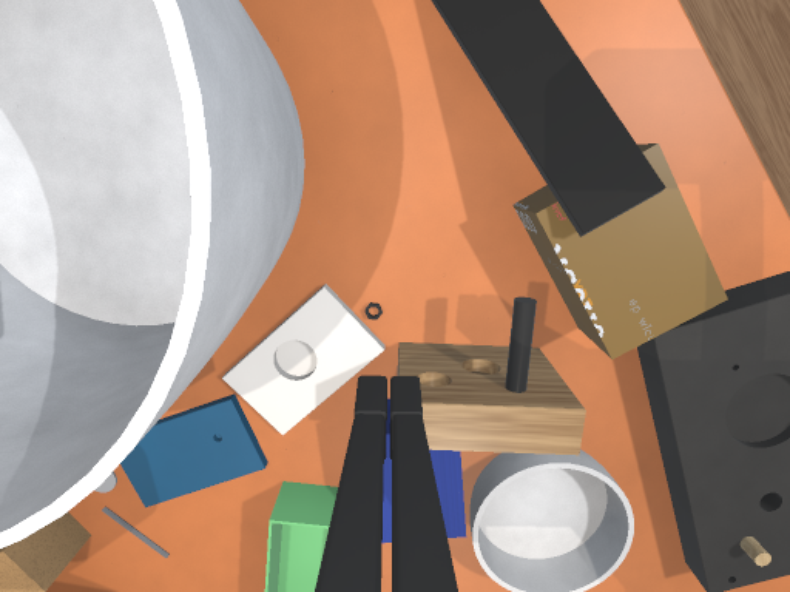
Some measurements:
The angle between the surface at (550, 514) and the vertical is 90°.
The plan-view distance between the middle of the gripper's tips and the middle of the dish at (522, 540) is 19.2 centimetres.
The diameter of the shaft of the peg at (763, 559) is 1.0 centimetres.
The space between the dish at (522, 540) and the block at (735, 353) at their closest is 3.6 centimetres.
